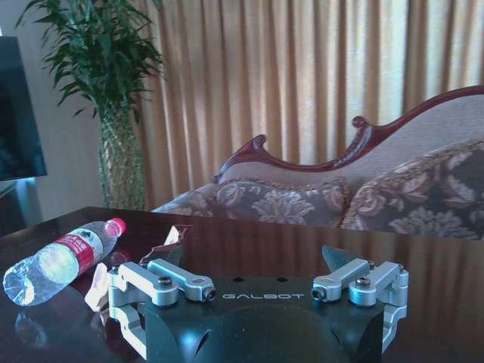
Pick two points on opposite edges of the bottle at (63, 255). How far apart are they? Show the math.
Real span: about 5.8 cm
Opposite edges: (55, 241), (77, 278)
Apparent span = sqrt((77 - 55)^2 + (278 - 241)^2) = 43 px
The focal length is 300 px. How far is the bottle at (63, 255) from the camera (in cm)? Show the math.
Distance = focal length * real span / apparent span = 300 * 5.8 / 43 = 40.5 cm
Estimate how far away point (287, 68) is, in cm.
215.0
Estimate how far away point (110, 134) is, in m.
2.019
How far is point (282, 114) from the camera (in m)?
2.248
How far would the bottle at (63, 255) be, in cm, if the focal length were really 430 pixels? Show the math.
Distance = focal length * real span / apparent span = 430 * 5.8 / 43 = 58.0 cm
